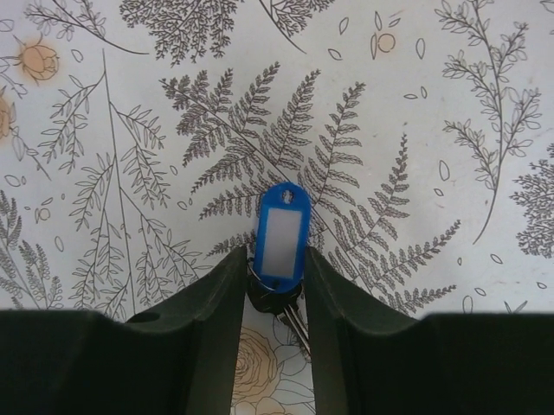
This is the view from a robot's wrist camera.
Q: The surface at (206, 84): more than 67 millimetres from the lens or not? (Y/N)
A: Y.
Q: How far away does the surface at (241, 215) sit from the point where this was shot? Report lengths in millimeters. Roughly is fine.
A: 155
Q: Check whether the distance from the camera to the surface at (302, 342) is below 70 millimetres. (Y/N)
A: N.
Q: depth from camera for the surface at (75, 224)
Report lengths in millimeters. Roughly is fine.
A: 167
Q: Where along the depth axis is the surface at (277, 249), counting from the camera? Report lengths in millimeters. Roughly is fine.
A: 149
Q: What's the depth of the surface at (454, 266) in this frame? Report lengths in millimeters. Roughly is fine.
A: 145
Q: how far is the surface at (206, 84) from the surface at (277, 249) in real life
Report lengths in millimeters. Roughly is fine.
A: 80
